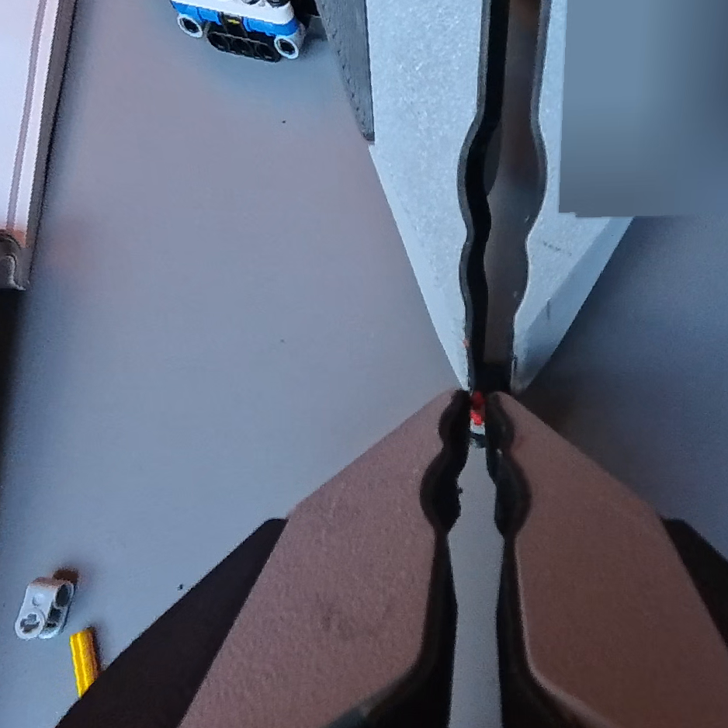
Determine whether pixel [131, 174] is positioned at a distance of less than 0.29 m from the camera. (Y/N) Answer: Y
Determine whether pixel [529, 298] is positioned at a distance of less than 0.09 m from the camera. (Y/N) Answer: N
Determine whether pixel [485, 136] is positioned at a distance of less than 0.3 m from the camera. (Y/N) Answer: Y
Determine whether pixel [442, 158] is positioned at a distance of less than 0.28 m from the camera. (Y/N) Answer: Y
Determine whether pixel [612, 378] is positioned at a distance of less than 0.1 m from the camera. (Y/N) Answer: N
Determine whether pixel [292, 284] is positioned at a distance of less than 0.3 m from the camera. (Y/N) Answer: Y
